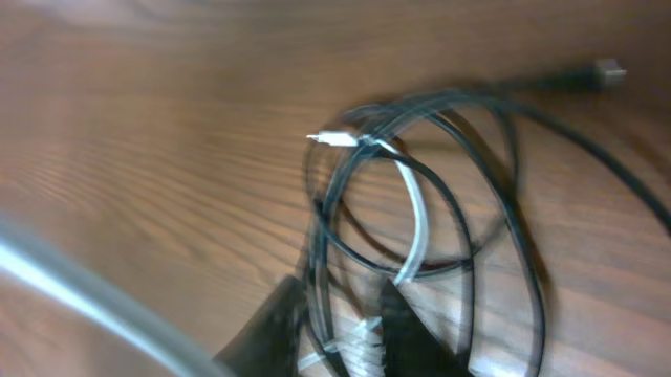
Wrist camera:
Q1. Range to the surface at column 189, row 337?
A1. Estimated at 296 millimetres.

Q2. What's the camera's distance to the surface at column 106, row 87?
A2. I'd estimate 384 millimetres.

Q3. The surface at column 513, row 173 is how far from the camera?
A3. Roughly 165 millimetres from the viewpoint.

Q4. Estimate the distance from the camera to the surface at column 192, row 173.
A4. Somewhere near 297 millimetres.

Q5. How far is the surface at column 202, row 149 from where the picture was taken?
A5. Roughly 290 millimetres from the viewpoint.

